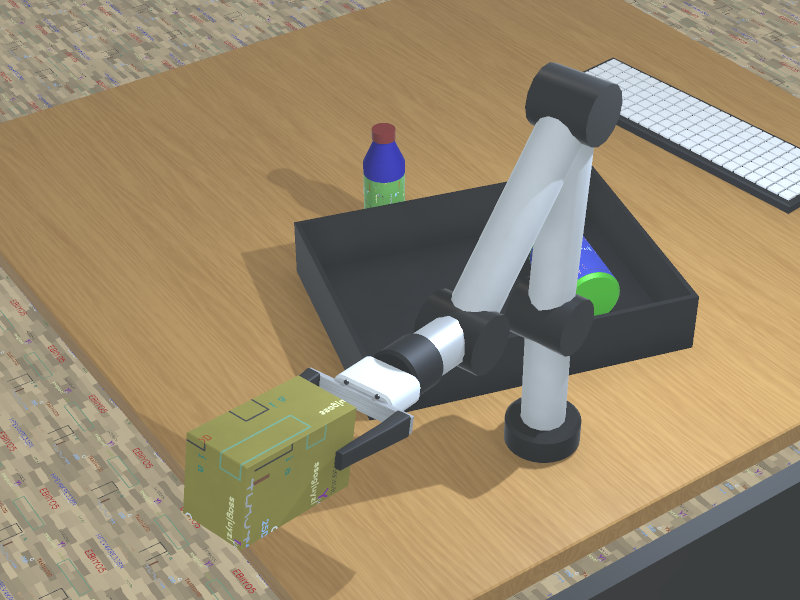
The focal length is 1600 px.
how far away is the surface at (545,287) from the camera in this shot
Reply in plain English. The z-distance from the camera to the surface at (545,287) is 1.61 meters.
Could you figure out which of the surface at (293,570) and the keyboard at pixel (706,136) is farther away? Reply in plain English. For the surface at (293,570) versus the keyboard at pixel (706,136), the deeper object is the keyboard at pixel (706,136).
Between the box at pixel (266,461) and the bottle at pixel (383,168), how far is it? Reply in plain English. Measured in 3D, the distance from the bottle at pixel (383,168) to the box at pixel (266,461) is 0.80 meters.
Tell me the distance between the surface at (252,402) and the keyboard at pixel (706,136). Reply in plain English. In the real scene, the surface at (252,402) and the keyboard at pixel (706,136) are separated by 1.11 meters, point to point.
Which is closest to the camera between the bottle at pixel (383,168) and the box at pixel (266,461)? Reply in plain English. Between the bottle at pixel (383,168) and the box at pixel (266,461), the lens is nearest to the box.
Depth to the surface at (432,227), please. Reply in plain English. The camera sees the surface at (432,227) at a depth of 2.03 meters.
Which is nearest the camera out of the surface at (788,199) and the surface at (252,402)? Reply in plain English. In the depth comparison of the surface at (788,199) and the surface at (252,402), the closer one is the surface at (252,402).
Estimate the distance between the camera and the surface at (701,142). Reply in plain English. The camera sees the surface at (701,142) at a depth of 2.22 meters.
